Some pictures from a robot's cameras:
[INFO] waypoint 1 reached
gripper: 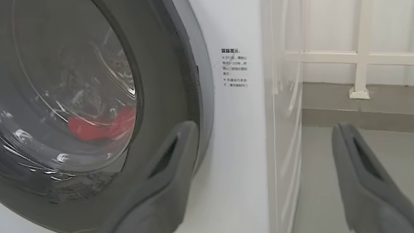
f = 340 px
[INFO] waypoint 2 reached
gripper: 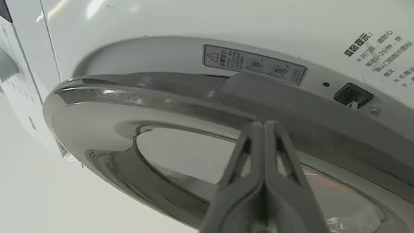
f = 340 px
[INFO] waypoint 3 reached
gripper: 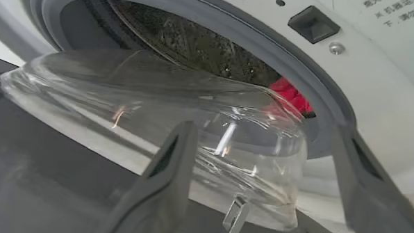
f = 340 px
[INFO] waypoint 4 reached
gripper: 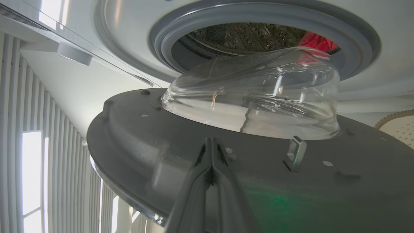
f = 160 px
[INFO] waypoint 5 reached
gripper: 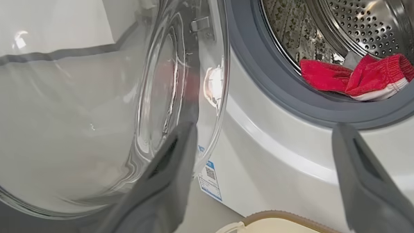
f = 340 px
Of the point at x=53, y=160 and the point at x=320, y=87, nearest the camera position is the point at x=53, y=160.
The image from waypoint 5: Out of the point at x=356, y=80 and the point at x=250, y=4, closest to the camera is the point at x=356, y=80.
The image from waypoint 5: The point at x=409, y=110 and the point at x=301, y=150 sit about 0.188 meters from each other.
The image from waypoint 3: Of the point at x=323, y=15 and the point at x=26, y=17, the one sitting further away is the point at x=26, y=17.
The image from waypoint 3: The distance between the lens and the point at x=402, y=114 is 0.218 meters.
